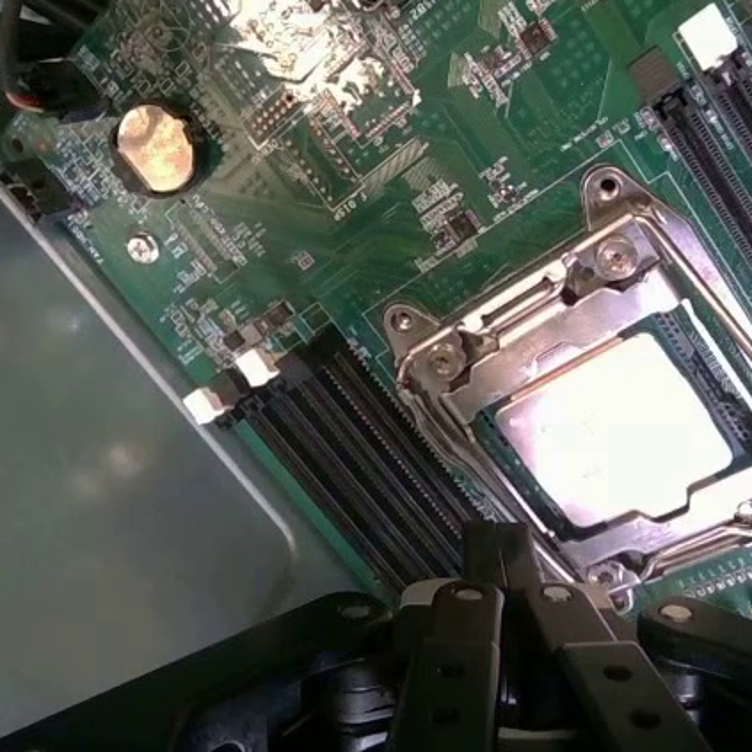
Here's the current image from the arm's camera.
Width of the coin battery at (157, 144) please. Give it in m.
0.020
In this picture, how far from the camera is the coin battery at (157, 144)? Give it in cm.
16.0
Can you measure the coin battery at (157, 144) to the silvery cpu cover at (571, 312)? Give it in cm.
10.1
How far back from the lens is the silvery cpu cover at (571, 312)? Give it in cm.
14.9
